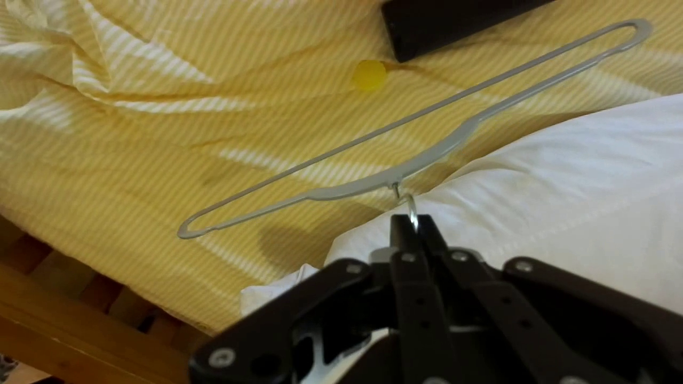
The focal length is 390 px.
**Guess how far the point at (4, 278) is from the lens. I need it in cm. Answer in a sentence.**
Its depth is about 47.1 centimeters.

**What's the camera's distance to the point at (431, 356) (cm)? Tell me briefly.**
Approximately 7.6 centimeters.

**Need to know the nearer one: the point at (319, 132) or the point at (661, 291). Answer in a sentence.**
Pretty sure it's the point at (661, 291).

